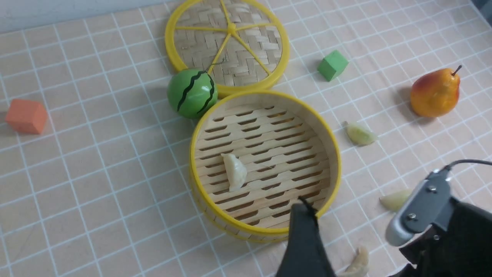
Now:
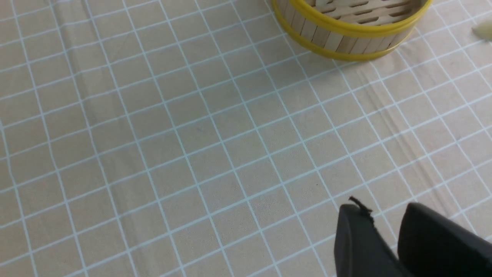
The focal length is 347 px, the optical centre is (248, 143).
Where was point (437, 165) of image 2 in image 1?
out of view
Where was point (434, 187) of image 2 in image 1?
out of view
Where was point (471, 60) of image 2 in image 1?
[378, 232]
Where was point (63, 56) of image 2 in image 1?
out of view
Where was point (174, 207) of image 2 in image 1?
out of view
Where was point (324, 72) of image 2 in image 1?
[238, 257]
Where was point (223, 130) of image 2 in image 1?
out of view
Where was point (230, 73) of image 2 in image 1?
[140, 266]
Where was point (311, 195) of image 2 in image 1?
out of view
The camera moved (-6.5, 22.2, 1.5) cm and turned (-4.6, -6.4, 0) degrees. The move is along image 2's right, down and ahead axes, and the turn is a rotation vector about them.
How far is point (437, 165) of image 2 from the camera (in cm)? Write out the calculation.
Same point in image 1: out of view, so can't triangulate
Estimated depth ≈ 45.6 cm
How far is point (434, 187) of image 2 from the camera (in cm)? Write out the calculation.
Same point in image 1: out of view, so can't triangulate
Estimated depth ≈ 44.5 cm
